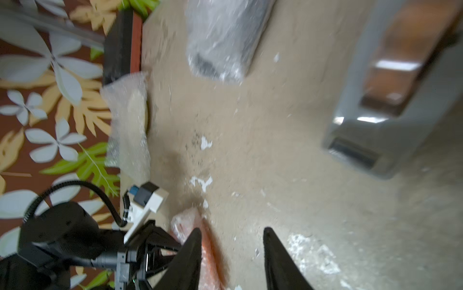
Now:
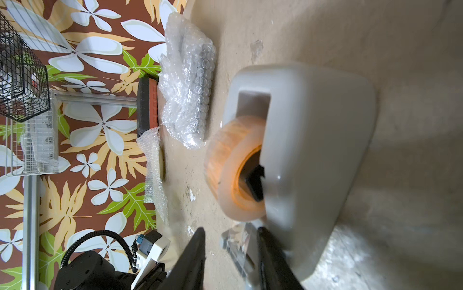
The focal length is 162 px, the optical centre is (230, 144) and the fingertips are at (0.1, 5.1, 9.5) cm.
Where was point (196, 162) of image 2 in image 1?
[220, 104]
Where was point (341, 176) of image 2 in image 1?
out of view
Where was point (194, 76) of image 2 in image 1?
out of view
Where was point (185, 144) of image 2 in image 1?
[223, 76]
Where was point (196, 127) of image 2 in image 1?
[247, 55]
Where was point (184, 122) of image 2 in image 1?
[231, 49]
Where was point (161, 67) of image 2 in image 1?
out of view
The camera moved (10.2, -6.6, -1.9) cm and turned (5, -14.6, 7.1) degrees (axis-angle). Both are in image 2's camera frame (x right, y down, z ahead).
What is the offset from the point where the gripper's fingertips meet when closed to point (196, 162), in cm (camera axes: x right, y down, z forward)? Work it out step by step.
In image 1: (220, 104)
Lens distortion: small
Without the rotation = (220, 104) rotated by (-5, 14.6, -7.1) degrees = (257, 117)
Shift in x = 257 - 196 = 61 px
Pixels from centre = 257 - 230 = 27 px
Depth = (focal length * move right - pixels from centre * move ahead) / shift = (162 * 10.2 - 27 * (-1.9)) / 61 = (1652.4 - (-51.3)) / 61 = 1703.7 / 61 = 27.9 cm
Right of the camera ≈ -5.8 cm
Down from the camera ≈ 2.9 cm
Offset = (right, down, depth) - fingertips = (-5.8, 2.9, 27.9) - (0.1, 5.1, 9.5) = (-5.9, -2.2, 18.4) cm
Between the fingers? no
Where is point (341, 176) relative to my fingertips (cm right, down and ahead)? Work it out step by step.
In image 1: out of view, so can't triangulate
Depth ≈ 7.5 cm
Right of the camera = (x - centre x) * depth / focal length = (341 - 230) * 7.5 / 162 = 5.1 cm
Down from the camera = (y - centre y) * depth / focal length = (176 - 144) * 7.5 / 162 = 1.5 cm
Offset = (right, down, depth) - fingertips = (5.1, 1.5, 7.5) - (0.1, 5.1, 9.5) = (5.0, -3.6, -2.0) cm
Between the fingers? no
